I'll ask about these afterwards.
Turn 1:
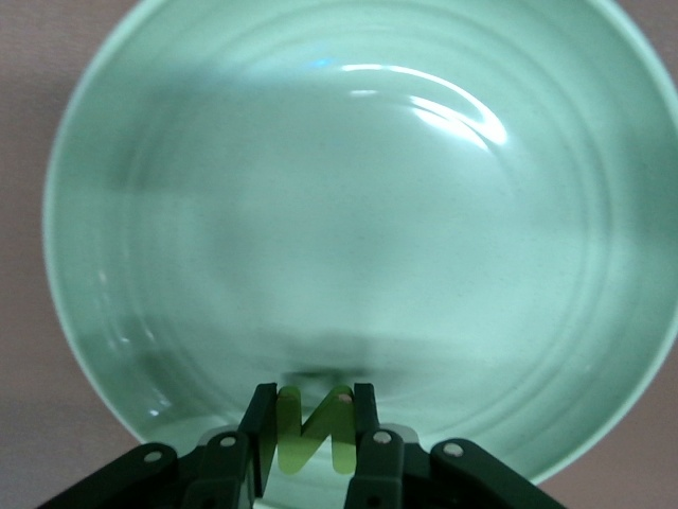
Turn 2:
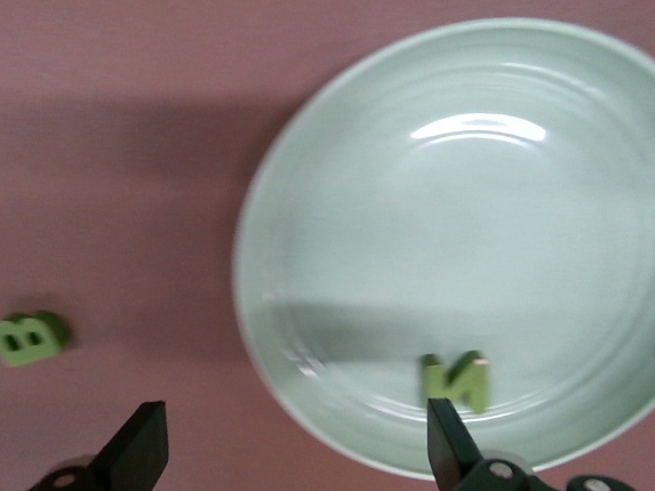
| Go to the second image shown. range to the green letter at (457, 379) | 0.208 m |
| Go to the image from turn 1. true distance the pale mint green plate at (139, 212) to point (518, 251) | 0.129 m |
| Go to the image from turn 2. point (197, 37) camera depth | 0.175 m |
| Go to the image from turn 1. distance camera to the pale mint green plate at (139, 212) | 0.135 m |
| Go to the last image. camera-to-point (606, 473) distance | 0.232 m |
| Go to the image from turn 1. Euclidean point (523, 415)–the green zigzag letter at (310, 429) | 0.080 m |
